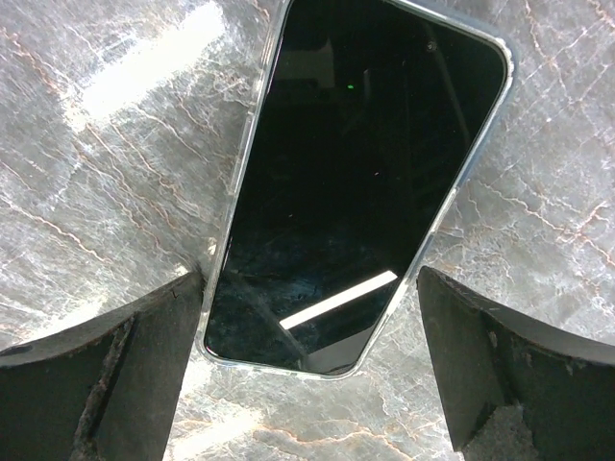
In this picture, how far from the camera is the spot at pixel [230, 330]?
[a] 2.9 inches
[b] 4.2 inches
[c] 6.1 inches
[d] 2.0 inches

c

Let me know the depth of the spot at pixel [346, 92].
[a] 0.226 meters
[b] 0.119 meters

b

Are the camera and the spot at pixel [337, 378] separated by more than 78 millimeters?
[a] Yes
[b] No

a

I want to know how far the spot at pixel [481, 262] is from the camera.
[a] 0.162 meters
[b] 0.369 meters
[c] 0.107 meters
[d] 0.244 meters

a

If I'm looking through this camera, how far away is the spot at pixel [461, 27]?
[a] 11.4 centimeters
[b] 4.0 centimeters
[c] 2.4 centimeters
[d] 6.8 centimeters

a

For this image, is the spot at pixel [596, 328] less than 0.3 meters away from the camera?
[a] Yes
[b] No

a

